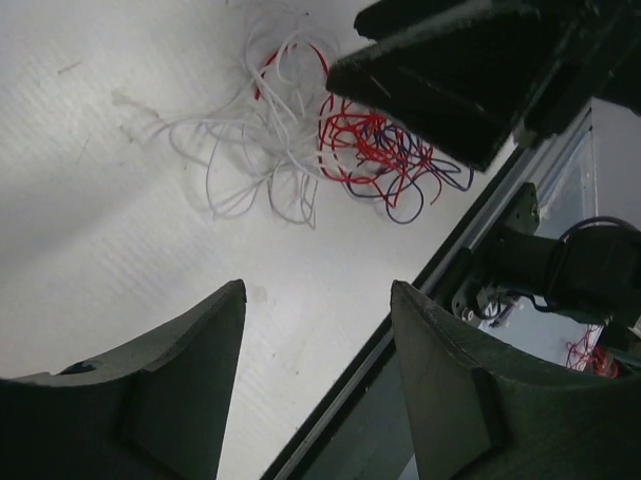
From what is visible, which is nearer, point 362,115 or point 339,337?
point 362,115

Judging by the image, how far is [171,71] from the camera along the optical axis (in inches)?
7.86

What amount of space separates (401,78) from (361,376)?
0.257m

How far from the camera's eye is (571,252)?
383mm

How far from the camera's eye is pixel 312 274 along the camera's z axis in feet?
0.950

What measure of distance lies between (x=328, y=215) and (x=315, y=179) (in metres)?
0.029

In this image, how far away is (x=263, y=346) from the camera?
272mm

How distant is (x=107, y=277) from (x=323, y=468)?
0.242m

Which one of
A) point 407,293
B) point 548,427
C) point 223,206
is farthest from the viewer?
point 223,206

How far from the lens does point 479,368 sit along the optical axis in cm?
7.2

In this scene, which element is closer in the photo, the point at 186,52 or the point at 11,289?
the point at 11,289

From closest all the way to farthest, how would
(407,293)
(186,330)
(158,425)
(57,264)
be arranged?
(158,425), (186,330), (407,293), (57,264)

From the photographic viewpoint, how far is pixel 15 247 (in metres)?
0.171

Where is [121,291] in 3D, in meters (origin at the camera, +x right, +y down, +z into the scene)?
(-0.098, 0.026, 0.203)

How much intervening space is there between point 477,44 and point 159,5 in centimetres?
14.3

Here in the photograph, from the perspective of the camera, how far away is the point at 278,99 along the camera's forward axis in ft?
0.797

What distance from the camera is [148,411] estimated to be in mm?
67

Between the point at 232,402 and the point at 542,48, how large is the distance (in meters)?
0.248

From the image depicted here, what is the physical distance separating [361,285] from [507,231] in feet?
0.725

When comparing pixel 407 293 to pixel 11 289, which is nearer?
pixel 407 293

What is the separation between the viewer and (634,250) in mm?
350

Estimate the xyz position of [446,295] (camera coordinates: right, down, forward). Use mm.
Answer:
(124, 55, 407)

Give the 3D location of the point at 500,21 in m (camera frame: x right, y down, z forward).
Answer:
(0.063, -0.077, 0.144)
